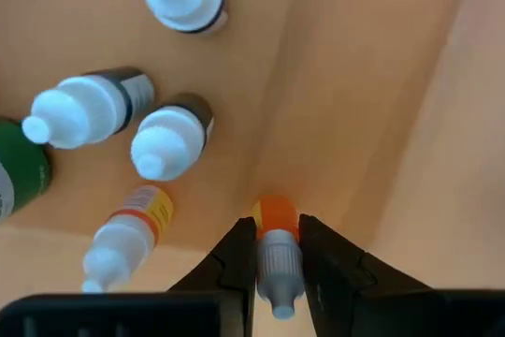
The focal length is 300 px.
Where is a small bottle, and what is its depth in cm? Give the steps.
Pixel: (84, 110)
Edge pixels: (80, 76), (96, 142)
Size in pixels = √((96 - 80)² + (142 - 76)²) = 68 px
Physical size ≈ 1.8 cm
Depth = focal length × physical size / size in pixels = 300 × 1.8 / 68 = 7.9 cm
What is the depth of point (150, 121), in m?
0.085
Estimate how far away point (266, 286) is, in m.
0.081
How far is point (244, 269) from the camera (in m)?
0.067
